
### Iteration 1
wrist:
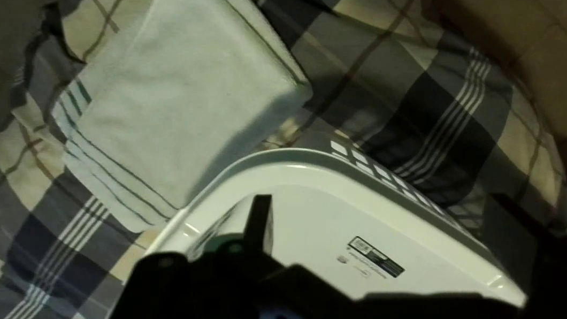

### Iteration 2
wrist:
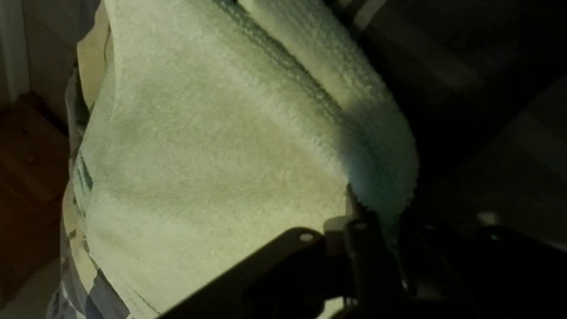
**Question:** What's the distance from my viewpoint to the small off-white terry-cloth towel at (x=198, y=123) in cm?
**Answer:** 20.4

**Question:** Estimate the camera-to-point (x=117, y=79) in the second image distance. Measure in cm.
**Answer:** 23.1

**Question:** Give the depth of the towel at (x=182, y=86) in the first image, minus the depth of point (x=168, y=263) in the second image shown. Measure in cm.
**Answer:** 24.3

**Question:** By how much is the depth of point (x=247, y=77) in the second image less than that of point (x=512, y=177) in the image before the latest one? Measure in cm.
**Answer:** 40.8

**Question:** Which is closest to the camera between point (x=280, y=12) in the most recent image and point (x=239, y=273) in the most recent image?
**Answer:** point (x=239, y=273) in the most recent image

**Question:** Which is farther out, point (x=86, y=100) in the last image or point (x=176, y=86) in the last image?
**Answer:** point (x=86, y=100) in the last image

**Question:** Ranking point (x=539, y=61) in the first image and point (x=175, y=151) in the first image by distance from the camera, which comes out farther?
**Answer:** point (x=539, y=61) in the first image

